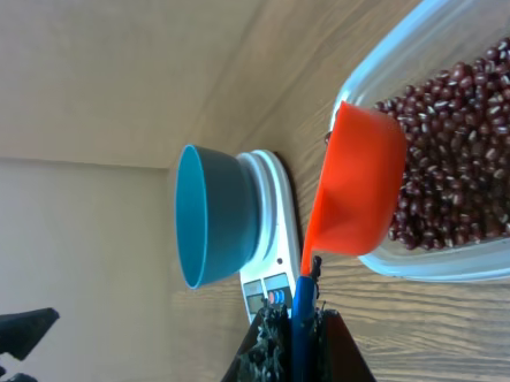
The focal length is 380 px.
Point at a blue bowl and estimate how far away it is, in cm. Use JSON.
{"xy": [215, 214], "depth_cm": 36.9}
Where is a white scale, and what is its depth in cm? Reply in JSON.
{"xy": [269, 273], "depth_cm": 43.2}
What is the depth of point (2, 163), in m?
0.977
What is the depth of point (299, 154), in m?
0.419
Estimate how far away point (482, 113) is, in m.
0.185
